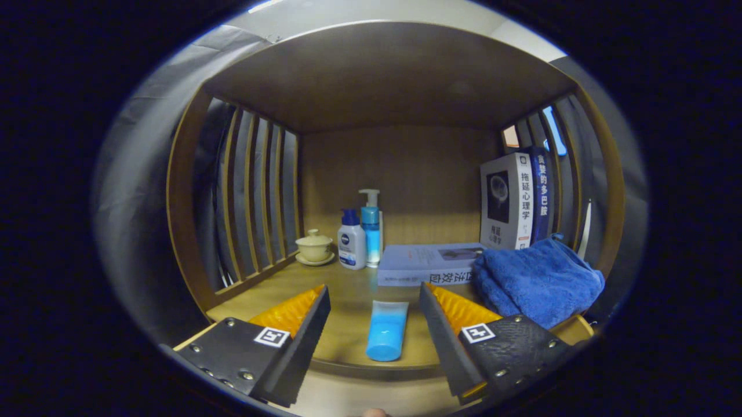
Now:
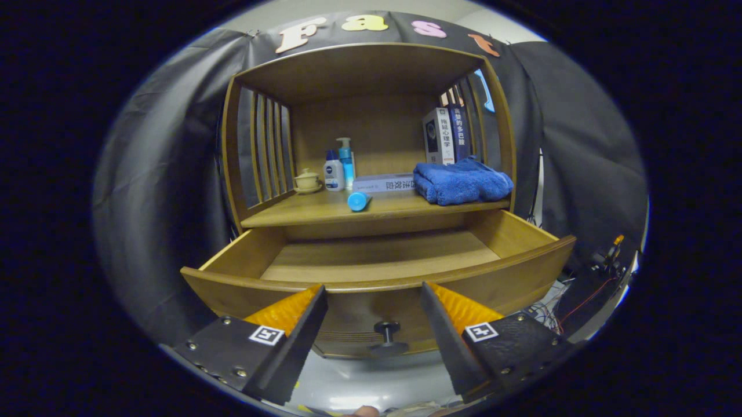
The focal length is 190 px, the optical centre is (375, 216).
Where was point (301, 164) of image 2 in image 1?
[310, 218]
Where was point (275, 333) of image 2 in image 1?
on the gripper
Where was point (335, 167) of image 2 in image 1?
[353, 237]
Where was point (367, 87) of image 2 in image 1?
[408, 112]
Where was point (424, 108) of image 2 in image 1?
[483, 148]
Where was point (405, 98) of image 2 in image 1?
[457, 133]
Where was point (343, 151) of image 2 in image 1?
[367, 212]
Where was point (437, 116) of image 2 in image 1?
[515, 168]
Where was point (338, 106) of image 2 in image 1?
[365, 138]
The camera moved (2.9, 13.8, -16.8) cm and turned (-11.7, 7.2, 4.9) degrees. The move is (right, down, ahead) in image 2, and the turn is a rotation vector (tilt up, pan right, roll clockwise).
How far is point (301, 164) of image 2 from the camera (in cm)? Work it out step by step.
In image 1: (310, 218)
Lens distortion: too large to triangulate
Estimated depth: about 60.1 cm
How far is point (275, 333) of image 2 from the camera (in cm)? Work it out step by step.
In image 1: it moves with the camera, so can't triangulate
Estimated depth: about 6.4 cm
